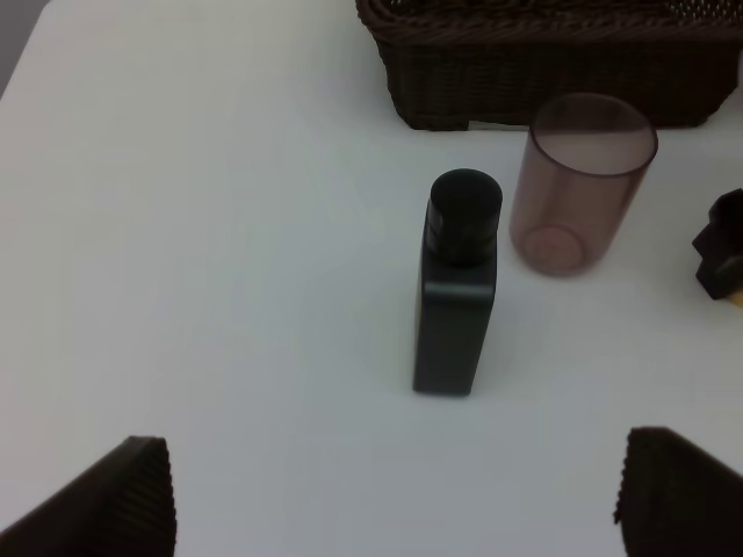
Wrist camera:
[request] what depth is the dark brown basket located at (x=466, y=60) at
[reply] 445 mm
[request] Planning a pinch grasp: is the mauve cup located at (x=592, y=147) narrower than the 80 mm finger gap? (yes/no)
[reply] yes
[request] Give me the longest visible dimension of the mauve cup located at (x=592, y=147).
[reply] 107 mm
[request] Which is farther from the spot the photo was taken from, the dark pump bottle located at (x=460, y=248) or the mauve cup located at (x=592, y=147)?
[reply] the mauve cup
